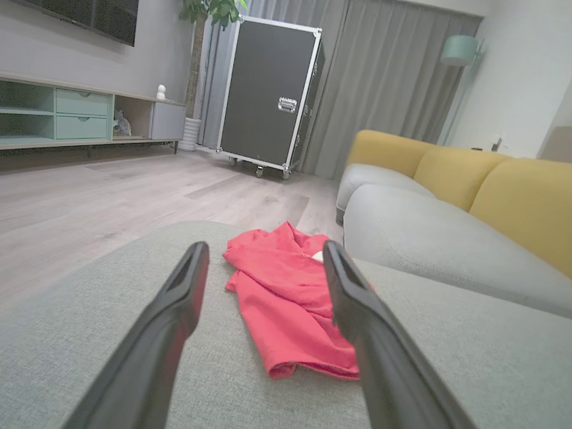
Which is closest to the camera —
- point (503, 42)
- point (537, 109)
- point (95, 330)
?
point (95, 330)

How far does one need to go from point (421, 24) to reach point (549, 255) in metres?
3.169

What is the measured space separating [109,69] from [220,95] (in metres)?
1.556

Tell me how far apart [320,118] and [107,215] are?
2886mm

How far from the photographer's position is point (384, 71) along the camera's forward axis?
3.374 metres

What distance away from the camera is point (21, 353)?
0.203 m

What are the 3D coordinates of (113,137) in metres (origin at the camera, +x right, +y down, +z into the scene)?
(-1.309, -0.589, 2.132)

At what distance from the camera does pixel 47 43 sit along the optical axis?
1686mm

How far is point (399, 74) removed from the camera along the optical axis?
336.1cm

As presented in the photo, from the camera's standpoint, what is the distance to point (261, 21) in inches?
94.88

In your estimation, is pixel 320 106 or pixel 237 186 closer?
pixel 237 186

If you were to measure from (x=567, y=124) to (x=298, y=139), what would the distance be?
1.829 meters

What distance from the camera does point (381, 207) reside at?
1.110 meters

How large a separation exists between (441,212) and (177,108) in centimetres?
239.1

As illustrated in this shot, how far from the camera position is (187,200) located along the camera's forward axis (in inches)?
66.00

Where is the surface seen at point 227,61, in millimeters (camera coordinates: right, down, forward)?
(-697, -1835, 3514)

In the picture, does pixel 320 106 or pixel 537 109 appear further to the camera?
pixel 320 106

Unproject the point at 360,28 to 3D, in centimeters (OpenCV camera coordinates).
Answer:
(82.0, -204.9, 331.6)

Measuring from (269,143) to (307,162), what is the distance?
1143 millimetres

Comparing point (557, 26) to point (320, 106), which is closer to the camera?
point (557, 26)

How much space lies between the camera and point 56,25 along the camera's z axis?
1.714m

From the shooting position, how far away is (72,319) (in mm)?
243

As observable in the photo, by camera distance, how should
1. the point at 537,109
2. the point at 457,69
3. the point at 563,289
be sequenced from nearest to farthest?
1. the point at 563,289
2. the point at 537,109
3. the point at 457,69
